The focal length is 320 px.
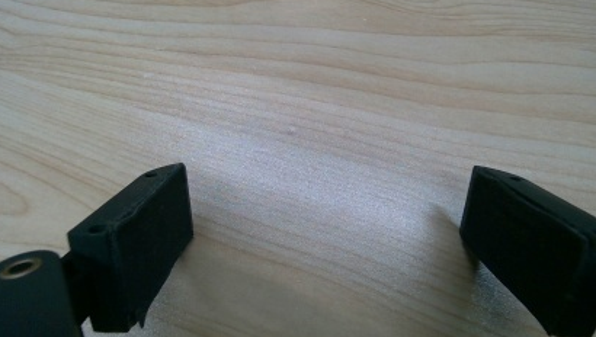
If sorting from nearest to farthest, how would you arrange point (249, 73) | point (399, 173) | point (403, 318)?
point (403, 318)
point (399, 173)
point (249, 73)

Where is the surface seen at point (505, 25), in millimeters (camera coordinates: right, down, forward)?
(94, -65, 142)

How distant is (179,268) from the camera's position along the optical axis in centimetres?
9.5

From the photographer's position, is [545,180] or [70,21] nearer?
[545,180]

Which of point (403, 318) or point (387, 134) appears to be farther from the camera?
point (387, 134)

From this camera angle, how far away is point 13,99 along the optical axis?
124 millimetres

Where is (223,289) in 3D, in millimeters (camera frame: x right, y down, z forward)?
(-22, 36, 92)

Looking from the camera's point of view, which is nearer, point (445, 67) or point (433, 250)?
point (433, 250)

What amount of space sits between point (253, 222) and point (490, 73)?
0.371 ft

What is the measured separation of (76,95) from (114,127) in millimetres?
25

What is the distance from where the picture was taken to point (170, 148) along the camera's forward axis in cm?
11.3

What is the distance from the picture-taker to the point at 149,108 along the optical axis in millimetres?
121

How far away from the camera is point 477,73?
129mm

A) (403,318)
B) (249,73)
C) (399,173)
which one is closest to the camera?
(403,318)

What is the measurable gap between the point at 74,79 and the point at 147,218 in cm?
9.6

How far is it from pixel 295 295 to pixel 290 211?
2.6 centimetres

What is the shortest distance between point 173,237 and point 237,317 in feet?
0.099

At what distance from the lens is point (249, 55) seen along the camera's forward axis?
13.4 centimetres

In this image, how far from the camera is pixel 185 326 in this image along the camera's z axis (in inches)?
3.47

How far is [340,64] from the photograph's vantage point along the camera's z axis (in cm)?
13.1

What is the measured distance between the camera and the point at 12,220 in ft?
0.335

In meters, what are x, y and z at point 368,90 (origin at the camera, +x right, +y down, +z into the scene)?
(0.028, -0.031, 0.125)
